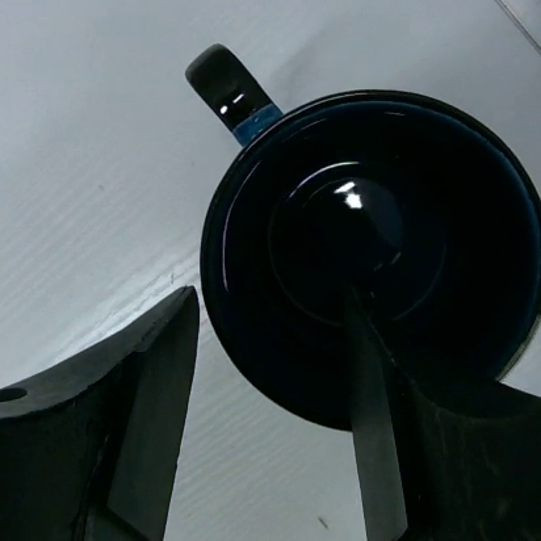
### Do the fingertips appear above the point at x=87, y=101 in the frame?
no

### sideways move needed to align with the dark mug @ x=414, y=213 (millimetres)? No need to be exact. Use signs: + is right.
+46

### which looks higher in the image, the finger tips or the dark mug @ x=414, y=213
the dark mug @ x=414, y=213

